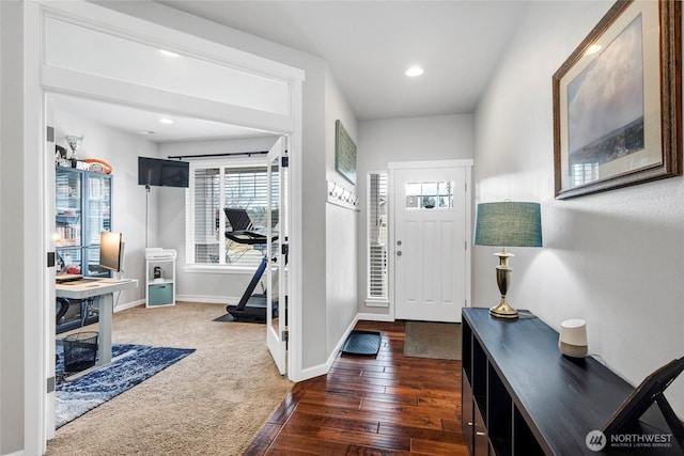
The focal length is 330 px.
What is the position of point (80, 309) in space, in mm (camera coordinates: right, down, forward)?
(-3244, 1008, 4062)

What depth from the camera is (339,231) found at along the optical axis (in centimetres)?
334

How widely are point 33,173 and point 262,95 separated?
1.48 meters

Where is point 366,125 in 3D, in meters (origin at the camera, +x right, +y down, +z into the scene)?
(0.33, -1.39, 4.43)

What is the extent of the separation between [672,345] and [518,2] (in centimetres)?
212

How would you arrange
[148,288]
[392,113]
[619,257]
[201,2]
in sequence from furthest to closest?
[148,288], [392,113], [201,2], [619,257]

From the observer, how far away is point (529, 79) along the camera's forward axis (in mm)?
2066

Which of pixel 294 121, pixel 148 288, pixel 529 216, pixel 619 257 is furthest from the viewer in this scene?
pixel 148 288

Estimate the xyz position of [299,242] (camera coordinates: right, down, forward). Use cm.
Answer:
(-34, 12, 260)

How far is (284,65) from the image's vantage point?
2541mm

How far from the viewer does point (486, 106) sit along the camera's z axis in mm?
3318

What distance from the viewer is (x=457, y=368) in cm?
286

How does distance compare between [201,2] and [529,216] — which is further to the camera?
[201,2]

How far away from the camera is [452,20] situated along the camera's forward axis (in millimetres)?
2279

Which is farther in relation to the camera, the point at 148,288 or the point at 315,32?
the point at 148,288

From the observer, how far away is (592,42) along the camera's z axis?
129 centimetres

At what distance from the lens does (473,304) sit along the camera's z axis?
4055 millimetres

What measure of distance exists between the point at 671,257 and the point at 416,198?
3.45 m

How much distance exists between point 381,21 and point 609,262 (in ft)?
6.67

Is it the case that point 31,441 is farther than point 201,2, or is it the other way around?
point 201,2

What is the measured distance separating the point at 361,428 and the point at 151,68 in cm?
262

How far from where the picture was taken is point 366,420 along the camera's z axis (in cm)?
210

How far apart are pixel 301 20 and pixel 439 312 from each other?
3563 mm
